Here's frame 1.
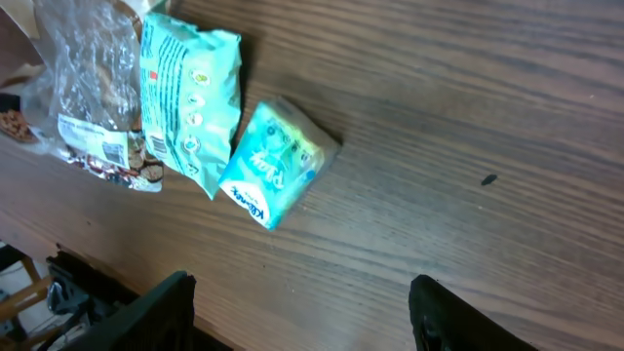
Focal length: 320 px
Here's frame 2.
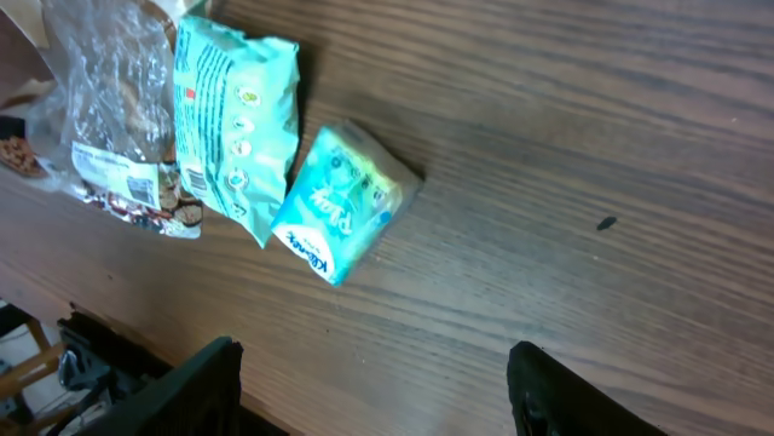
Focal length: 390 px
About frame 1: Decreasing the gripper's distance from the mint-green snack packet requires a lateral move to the left.
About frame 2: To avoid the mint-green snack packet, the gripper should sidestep right.
